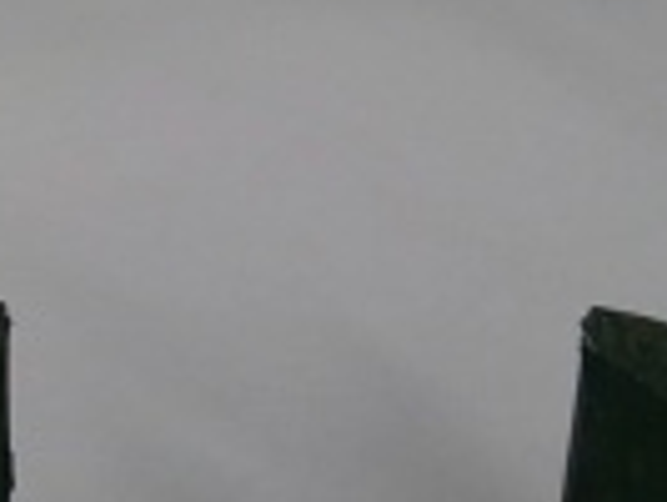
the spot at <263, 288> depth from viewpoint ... 20.2 cm.
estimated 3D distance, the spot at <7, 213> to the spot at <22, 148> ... 1.8 cm.
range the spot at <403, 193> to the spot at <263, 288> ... 3.6 cm.
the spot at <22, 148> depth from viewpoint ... 22.3 cm.
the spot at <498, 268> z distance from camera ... 20.9 cm.
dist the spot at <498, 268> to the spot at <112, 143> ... 8.2 cm.
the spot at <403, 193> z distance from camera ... 21.9 cm.
